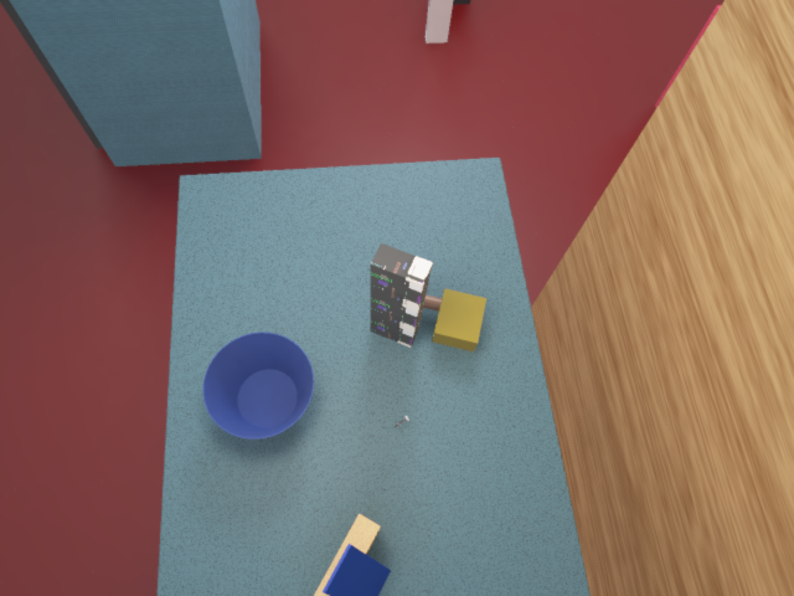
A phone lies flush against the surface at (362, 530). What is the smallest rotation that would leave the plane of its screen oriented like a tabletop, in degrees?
roughly 0 degrees
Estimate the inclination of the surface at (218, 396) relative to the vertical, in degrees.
roughly 21 degrees
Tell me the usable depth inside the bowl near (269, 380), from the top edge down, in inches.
roughly 3.2 in
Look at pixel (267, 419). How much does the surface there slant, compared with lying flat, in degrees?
roughly 1 degree
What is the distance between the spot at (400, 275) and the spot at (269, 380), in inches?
roughly 12.6 in
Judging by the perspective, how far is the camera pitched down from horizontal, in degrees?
roughly 66 degrees
